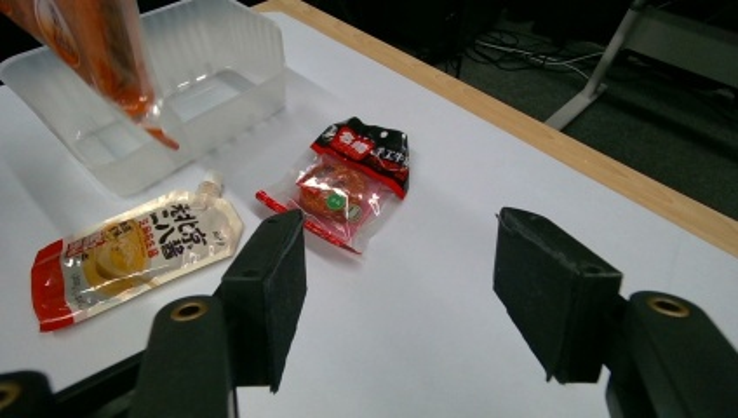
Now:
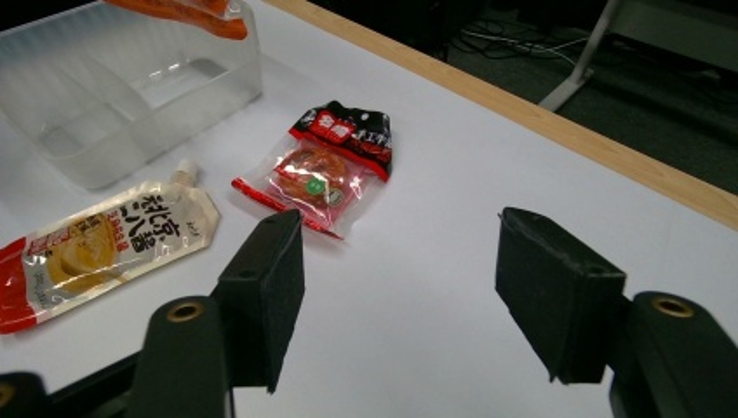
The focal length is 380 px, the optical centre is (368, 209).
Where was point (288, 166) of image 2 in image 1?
[309, 180]
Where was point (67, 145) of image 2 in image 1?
[99, 151]
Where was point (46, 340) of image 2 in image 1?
[81, 339]
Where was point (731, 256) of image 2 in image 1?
[736, 286]
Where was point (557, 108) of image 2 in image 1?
[568, 123]
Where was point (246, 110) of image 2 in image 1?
[268, 123]
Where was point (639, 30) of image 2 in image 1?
[654, 47]
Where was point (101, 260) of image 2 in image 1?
[134, 265]
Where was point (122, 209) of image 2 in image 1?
[153, 217]
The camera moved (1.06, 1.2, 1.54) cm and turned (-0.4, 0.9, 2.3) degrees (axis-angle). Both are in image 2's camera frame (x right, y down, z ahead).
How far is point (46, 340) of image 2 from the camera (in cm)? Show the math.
Same point in image 1: (81, 339)
Lens distortion: small
Corrected for the turn = (81, 339) rotated by (0.4, -0.9, -2.3) degrees = (78, 349)
Parallax in x = 78 − 46 = 32 px
Pixels from centre = 78 − 368 = -290 px
Depth = (focal length × move right − pixels from centre × move ahead) / parallax = (380 × 1.06 − (-290) × 1.54) / 32 = (402.8 − (-446.6)) / 32 = 849.4 / 32 = 26.5 cm
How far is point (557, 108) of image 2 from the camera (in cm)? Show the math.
Same point in image 1: (568, 123)
Lens distortion: small
Corrected for the turn = (568, 123) rotated by (0.4, -0.9, -2.3) degrees = (557, 113)
Parallax in y = 113 − 108 = 5 px, too small to triangulate
Depth by eye ≈ 150.5 cm
